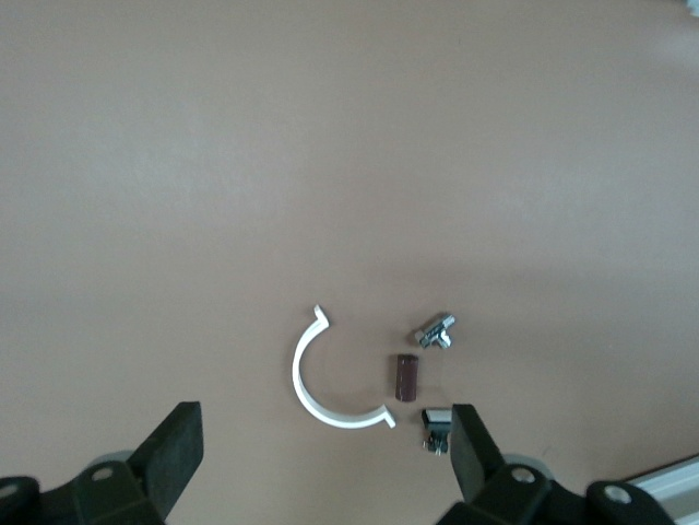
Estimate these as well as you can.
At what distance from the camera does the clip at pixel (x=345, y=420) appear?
About 0.60 meters.
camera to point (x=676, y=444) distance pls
About 0.65 meters.
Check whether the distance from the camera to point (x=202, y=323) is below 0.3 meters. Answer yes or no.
No.
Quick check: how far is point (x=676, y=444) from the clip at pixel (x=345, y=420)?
About 0.52 meters.
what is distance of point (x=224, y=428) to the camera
About 0.60 meters.
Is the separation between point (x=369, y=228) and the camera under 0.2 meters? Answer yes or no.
No.
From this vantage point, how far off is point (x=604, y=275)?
About 0.61 meters.
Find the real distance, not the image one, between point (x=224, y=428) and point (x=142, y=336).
About 0.17 meters.
